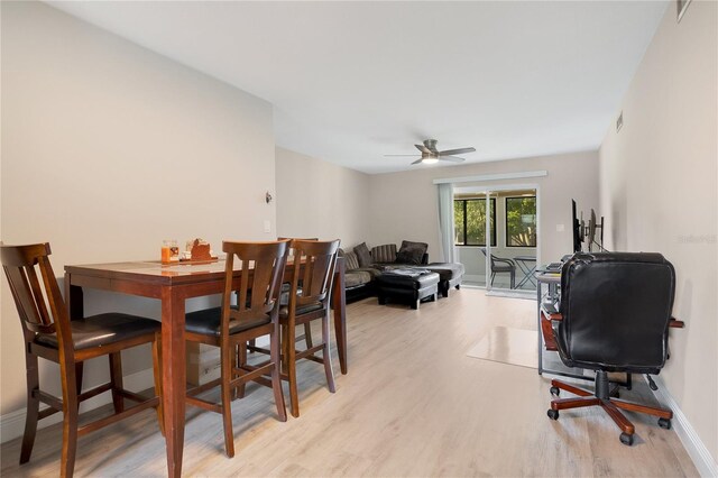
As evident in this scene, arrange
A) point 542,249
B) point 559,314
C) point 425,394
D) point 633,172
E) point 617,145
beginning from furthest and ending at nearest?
point 542,249 > point 617,145 > point 633,172 > point 425,394 > point 559,314

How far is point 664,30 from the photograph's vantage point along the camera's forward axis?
2.16 meters

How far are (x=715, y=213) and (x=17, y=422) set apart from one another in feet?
11.6

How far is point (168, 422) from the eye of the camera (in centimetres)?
159

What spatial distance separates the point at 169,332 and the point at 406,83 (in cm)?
265

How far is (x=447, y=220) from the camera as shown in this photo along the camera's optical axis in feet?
23.3

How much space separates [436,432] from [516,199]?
18.8ft

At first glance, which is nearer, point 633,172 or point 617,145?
point 633,172

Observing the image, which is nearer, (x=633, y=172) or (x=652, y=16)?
(x=652, y=16)

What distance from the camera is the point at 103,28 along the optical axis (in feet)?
7.50

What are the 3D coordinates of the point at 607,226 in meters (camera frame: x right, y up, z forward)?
(3.29, 0.17, 4.77)

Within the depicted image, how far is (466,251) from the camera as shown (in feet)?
24.4

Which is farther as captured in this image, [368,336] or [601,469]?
[368,336]

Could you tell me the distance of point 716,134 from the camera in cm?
149

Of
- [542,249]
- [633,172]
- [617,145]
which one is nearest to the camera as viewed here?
[633,172]

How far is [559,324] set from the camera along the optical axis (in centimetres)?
202

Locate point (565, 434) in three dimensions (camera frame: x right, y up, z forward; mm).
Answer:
(1098, -1039, 1910)

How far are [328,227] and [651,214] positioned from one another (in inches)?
191

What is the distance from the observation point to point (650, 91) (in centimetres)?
247

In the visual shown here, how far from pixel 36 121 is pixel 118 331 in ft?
4.27

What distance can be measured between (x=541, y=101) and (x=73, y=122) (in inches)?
152

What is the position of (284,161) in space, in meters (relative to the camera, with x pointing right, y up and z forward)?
(-1.15, 1.20, 5.53)

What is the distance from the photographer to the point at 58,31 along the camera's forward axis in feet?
6.89
